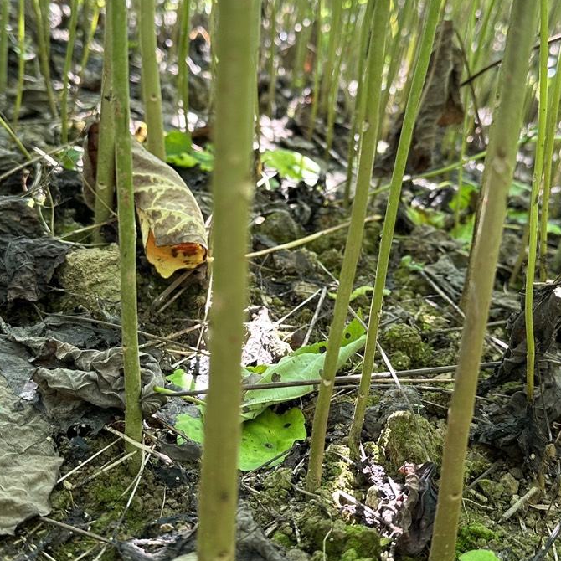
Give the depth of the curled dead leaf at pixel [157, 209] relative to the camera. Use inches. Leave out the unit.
24.4
